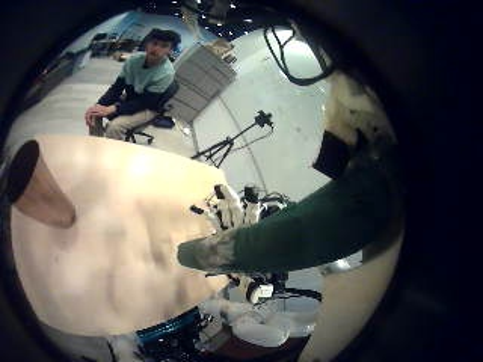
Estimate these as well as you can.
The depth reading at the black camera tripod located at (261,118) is sixty-three centimetres.
